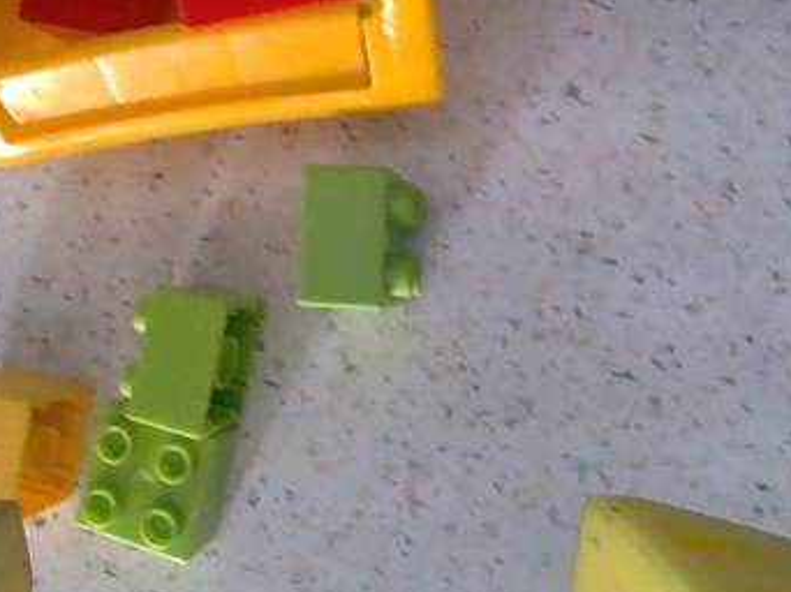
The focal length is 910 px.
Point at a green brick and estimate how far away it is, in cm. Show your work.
Position in the image: (186, 385)
Opposite edges: (179, 432), (205, 291)
Size in the image = √((205 - 179)² + (432 - 291)²) = 143 px
True size ≈ 3.3 cm
Depth = focal length × true size / size in the image = 910 × 3.3 / 143 = 21.0 cm
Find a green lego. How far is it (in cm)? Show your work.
Position in the image: (361, 211)
Opposite edges: (359, 309), (365, 166)
Size in the image = √((365 - 359)² + (309 - 166)²) = 143 px
True size ≈ 3.1 cm
Depth = focal length × true size / size in the image = 910 × 3.1 / 143 = 19.7 cm
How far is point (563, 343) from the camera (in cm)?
21.6
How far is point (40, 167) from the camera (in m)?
0.256
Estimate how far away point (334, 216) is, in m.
0.200
